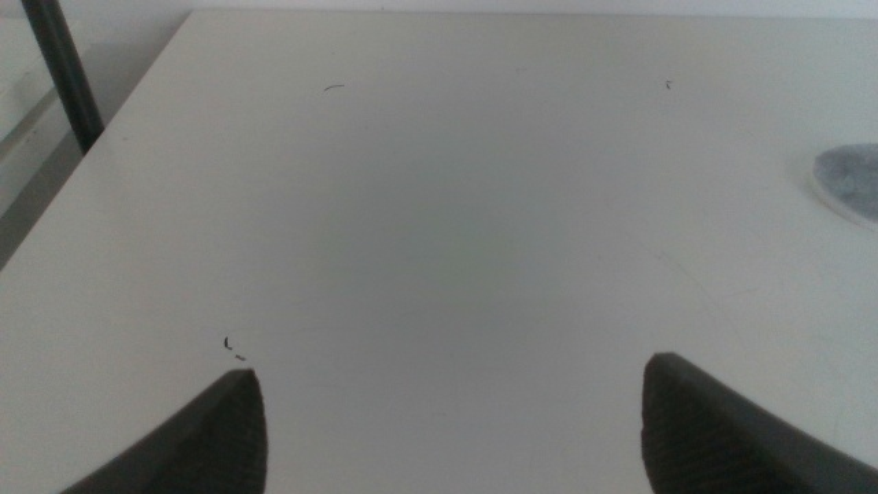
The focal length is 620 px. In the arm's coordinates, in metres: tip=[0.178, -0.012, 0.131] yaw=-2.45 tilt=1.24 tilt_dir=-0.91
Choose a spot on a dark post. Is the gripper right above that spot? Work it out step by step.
Dark post: at (62, 69)
Going straight down, the gripper lands: below the image
Offset right in the image ≈ -0.224 m
Offset up in the image ≈ 0.291 m
Image right, in the arm's axes = (cos(yaw), sin(yaw)) = (cos(-2.45), sin(-2.45)) = (-0.770, -0.638)
Image up, in the arm's axes = (-sin(yaw), cos(yaw)) = (0.638, -0.770)
Move = offset right · image right + offset up · image up = -0.224 · (-0.770, -0.638) + 0.291 · (0.638, -0.770) = (0.358, -0.081) m
Goal = tip + move = (0.178, -0.012) + (0.358, -0.081) = (0.536, -0.093) m
Length of the move = √(0.358² + (-0.081)²) = 0.367 m
Lined up (within 0.02 m)? 0.367 ≥ 0.02, so no
